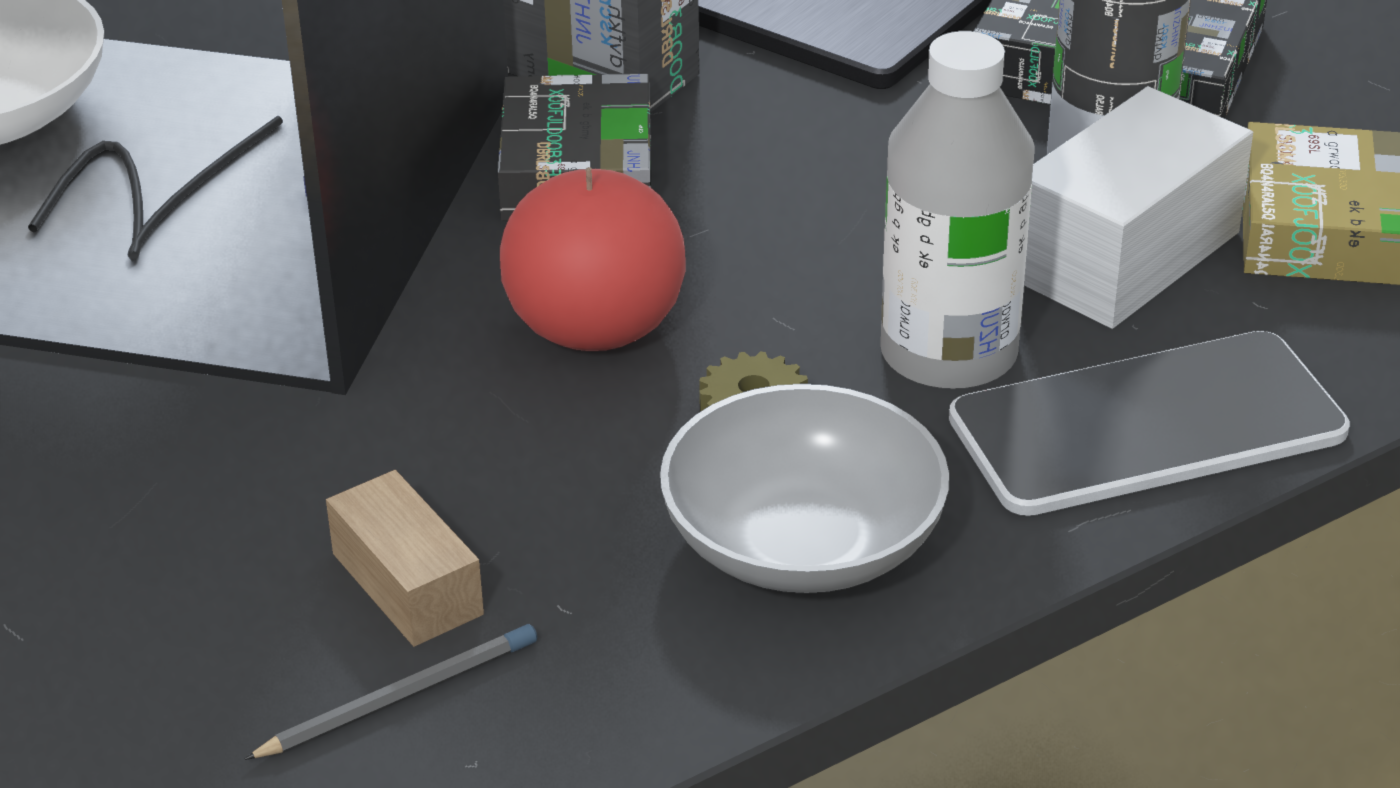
The pencil seen at (397, 692) is at a depth of 0.977 m.
The image puts the block seen at (405, 557) at a depth of 1.002 m.
The range from the camera to the spot at pixel (1045, 142) is 1.274 m.
The depth offset of the spot at pixel (88, 135) relative to the bottle seen at (956, 222) is 0.207 m.
From the lens, the spot at pixel (1043, 12) is about 1.306 m away.
